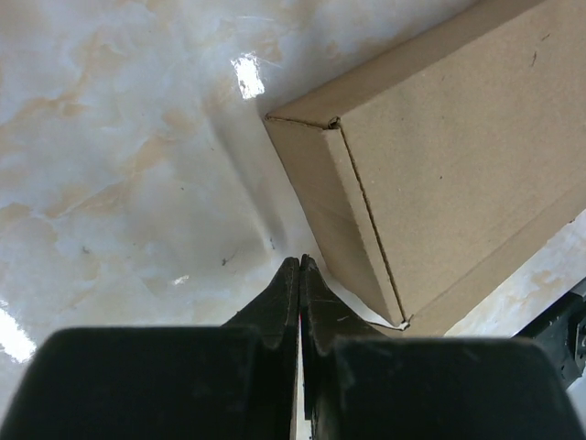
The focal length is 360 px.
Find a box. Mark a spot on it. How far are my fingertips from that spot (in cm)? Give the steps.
Where the fingertips would meet: at (299, 266), depth ≈ 14.9 cm
Box: at (434, 162), depth ≈ 12.8 cm
Forward = object depth − fingertip depth = 12.8 − 14.9 = -2.1 cm
Right of the fingertips ≈ 4.8 cm
Down from the fingertips ≈ -4.0 cm
Total distance = √(forward² + right² + down²) = √((-2.1)² + 4.8² + (-4.0)²) = 6.6 cm
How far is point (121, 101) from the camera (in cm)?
12.3
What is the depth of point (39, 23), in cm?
10.7
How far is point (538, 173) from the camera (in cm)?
15.8
